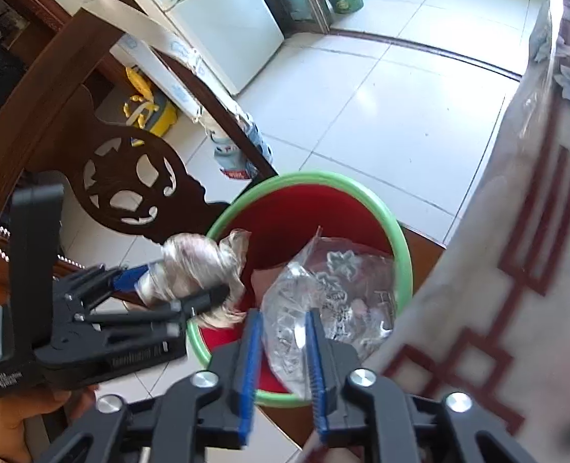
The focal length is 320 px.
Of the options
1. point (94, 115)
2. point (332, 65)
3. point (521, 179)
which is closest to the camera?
point (521, 179)

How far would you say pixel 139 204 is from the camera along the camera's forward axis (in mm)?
474

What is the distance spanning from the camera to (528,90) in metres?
0.213

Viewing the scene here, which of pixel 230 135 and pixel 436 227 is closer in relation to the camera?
pixel 230 135

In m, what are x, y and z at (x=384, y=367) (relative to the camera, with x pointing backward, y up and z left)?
(-0.189, -0.090, -0.066)

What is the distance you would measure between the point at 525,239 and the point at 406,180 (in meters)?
0.893

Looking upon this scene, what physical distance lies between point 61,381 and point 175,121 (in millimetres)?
1778

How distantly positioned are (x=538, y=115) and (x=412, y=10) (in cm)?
166.8

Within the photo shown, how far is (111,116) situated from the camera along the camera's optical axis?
2026mm

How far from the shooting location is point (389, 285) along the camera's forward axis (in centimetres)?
27.0

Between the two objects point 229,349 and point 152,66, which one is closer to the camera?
point 229,349

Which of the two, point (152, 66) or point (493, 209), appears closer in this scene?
point (493, 209)

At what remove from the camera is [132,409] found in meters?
0.069

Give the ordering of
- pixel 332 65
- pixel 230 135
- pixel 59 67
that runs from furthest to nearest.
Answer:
pixel 332 65
pixel 230 135
pixel 59 67

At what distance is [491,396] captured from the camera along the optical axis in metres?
0.145

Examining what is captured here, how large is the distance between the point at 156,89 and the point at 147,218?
1412 mm

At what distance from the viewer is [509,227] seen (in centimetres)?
17.7

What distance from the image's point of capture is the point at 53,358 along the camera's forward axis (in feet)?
0.377

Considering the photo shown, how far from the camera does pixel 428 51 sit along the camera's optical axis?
117.6cm

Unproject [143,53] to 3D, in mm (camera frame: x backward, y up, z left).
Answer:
(-392, 273, 215)

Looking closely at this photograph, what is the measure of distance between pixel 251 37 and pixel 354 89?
617 mm

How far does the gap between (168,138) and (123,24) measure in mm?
1402

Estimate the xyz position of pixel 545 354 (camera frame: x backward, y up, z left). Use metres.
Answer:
(-0.138, -0.077, -0.165)
